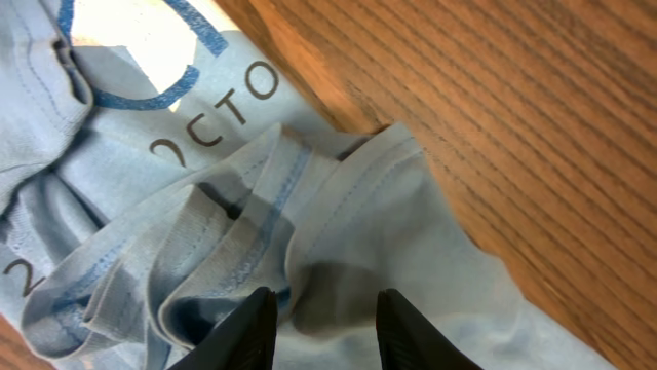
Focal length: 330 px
<question>Tell me the distance between the camera and the spot at pixel x=552, y=243. Report lengths in meters. Round it.</question>
<answer>0.15</answer>
<question>Tell me the distance between the camera and the spot at pixel x=624, y=278. Report lengths in meters. Round it.</question>
<answer>0.15</answer>
<question>Tell me the distance between the camera and the spot at pixel x=519, y=79. Report lengths in meters. Round it.</question>
<answer>0.14</answer>
<question>Tell me the distance between the camera and the spot at pixel x=464, y=178. Report lengths in meters. Round it.</question>
<answer>0.14</answer>
<question>Tell me the distance between the camera and the spot at pixel x=541, y=256. Report lengths in meters. Round it.</question>
<answer>0.15</answer>
<question>Tell me the distance between the camera and the spot at pixel x=136, y=226. Report lengths in meters. Round it.</question>
<answer>0.12</answer>
